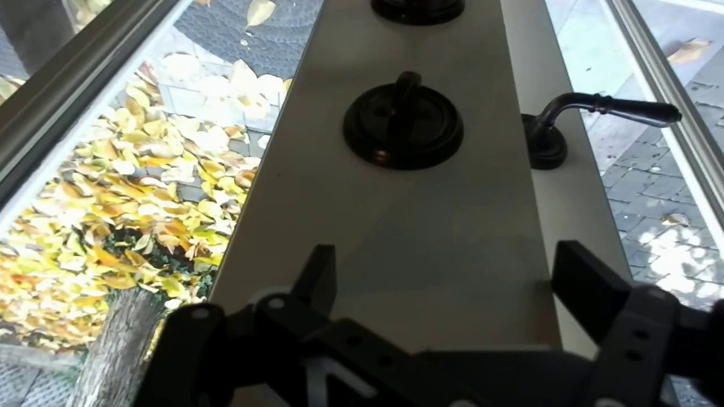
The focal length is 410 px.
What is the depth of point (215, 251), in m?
2.89
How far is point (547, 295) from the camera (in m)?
0.17
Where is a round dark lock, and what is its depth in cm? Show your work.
Pixel: (403, 122)
Edges: (354, 152), (451, 103)
Span in pixels = √((451 - 354)² + (152 - 103)²) = 109 px
Actual span ≈ 5.8 cm
Distance = focal length · actual span / span in pixels = 410 · 5.8 / 109 = 21.8 cm
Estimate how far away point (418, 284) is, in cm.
16.8
